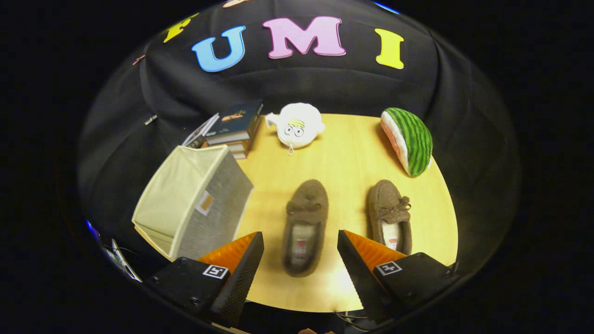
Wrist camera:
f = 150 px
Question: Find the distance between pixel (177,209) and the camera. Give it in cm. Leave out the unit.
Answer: 32.9

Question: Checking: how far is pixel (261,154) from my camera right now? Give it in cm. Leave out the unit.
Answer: 52.3

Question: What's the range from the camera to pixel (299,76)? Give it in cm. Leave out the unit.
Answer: 60.2

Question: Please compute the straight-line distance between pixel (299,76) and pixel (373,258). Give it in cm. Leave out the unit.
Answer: 80.4

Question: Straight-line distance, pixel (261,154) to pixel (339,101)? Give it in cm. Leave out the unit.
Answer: 53.0

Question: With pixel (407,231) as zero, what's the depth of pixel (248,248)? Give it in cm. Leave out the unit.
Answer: -11.8

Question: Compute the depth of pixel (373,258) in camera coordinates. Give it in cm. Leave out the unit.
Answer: 8.4

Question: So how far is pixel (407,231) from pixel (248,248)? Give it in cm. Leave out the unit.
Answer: 28.2

